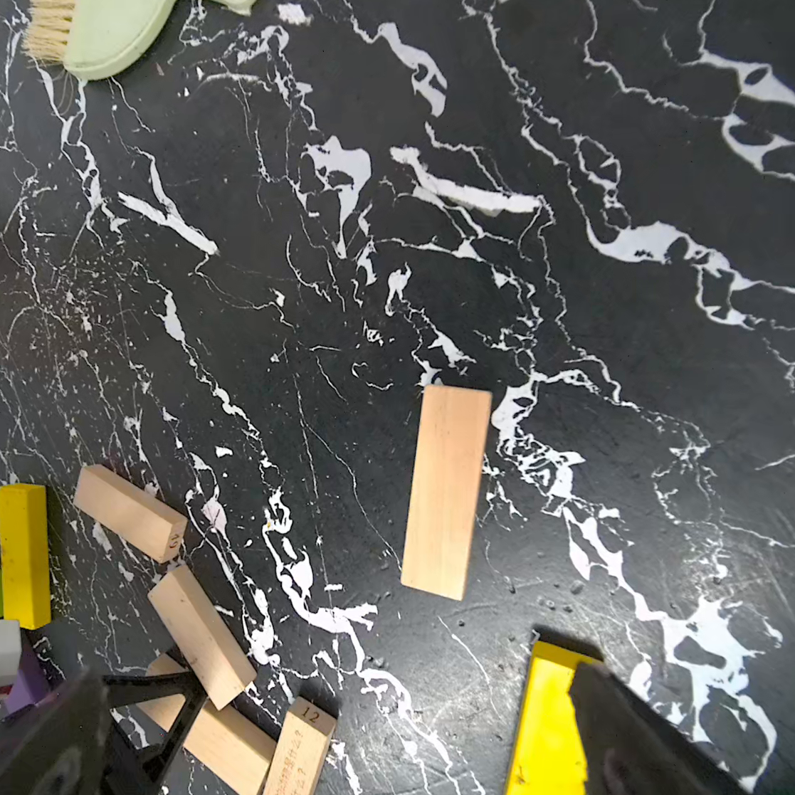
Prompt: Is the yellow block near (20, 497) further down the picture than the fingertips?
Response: no

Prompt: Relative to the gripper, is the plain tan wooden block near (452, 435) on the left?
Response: no

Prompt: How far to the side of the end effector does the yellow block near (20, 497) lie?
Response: left by 21.9 cm

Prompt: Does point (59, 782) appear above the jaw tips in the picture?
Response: no

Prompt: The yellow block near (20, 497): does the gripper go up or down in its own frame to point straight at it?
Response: down

